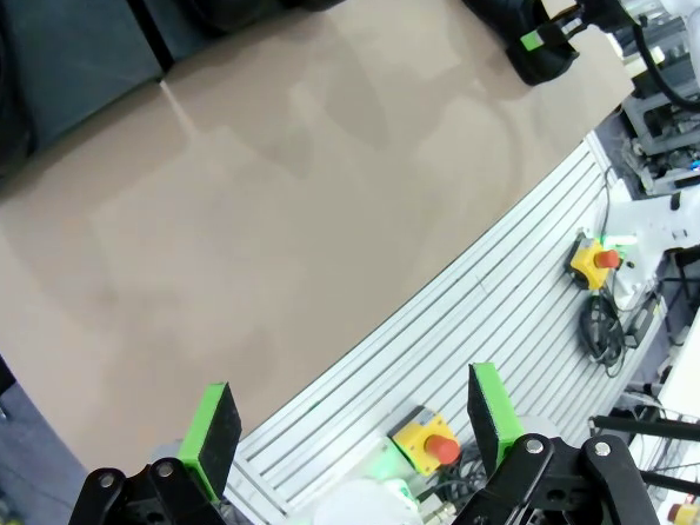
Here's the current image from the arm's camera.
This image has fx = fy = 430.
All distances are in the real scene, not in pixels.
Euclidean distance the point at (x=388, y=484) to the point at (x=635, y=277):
0.712 metres
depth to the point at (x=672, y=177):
2.126 metres
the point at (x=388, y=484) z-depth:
0.587 metres
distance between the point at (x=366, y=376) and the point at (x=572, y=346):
0.473 metres
